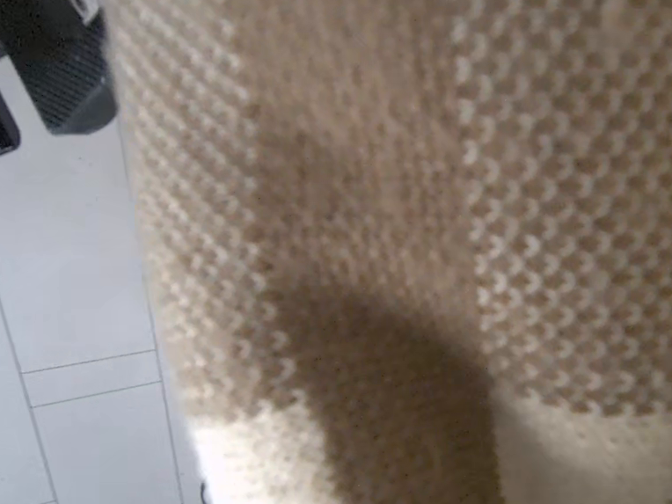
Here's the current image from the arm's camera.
does the surface at 54,455 sit further than 1000 mm away from the lens
Return a boolean.
Answer:
false
depth from camera for the surface at 29,425
In millimetres, please.
Answer:
about 709 mm
distance camera the surface at 4,225
In millimetres, please.
Answer:
about 668 mm
Which is farther away in this picture, the surface at 513,41 or the surface at 56,455?
Answer:
the surface at 56,455
What distance separates the surface at 19,325 from the camera in millimetres?
Answer:
about 687 mm
